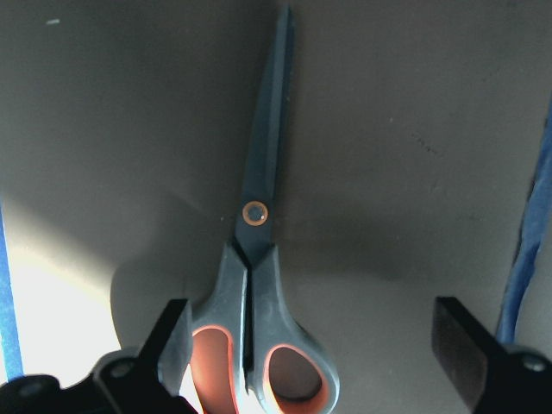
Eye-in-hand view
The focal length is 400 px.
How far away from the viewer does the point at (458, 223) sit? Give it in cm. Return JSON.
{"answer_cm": 17.6}
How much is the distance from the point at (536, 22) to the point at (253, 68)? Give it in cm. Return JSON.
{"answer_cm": 11.1}
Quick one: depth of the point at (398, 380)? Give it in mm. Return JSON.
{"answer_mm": 198}
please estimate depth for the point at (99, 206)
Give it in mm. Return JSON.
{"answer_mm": 176}
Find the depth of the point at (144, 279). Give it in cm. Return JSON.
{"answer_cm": 18.5}
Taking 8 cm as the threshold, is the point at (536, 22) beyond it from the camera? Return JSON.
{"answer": true}
